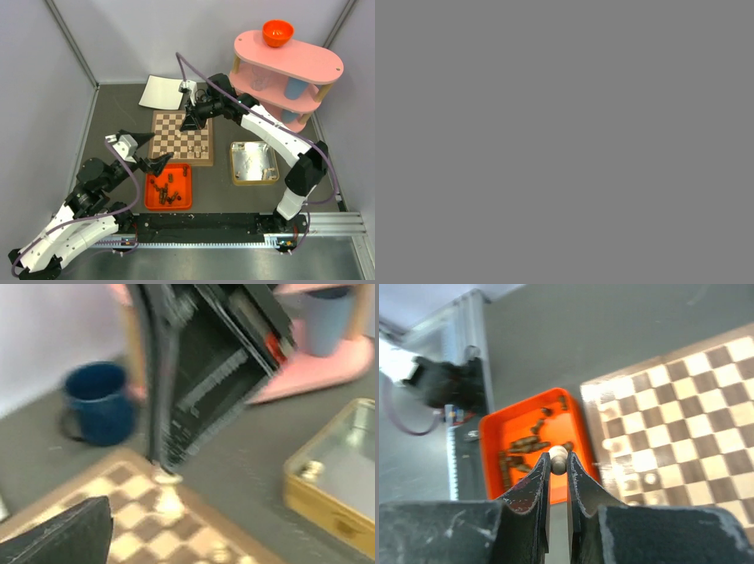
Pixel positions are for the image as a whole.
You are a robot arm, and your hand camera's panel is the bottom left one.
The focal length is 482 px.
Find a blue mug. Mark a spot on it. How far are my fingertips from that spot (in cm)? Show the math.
Where the fingertips would meet: at (248, 507), depth: about 14.9 cm
Blue mug: at (100, 402), depth: about 60.3 cm
Ahead = object depth - fingertip depth = 60.3 - 14.9 = 45.4 cm
Right of the fingertips: about -18.3 cm
Down from the fingertips: about -7.4 cm
Total distance = sqrt(ahead^2 + right^2 + down^2) = sqrt(45.4^2 + (-18.3)^2 + (-7.4)^2) = 49.5 cm
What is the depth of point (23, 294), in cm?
68.9
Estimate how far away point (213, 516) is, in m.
0.540
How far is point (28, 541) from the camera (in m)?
0.104
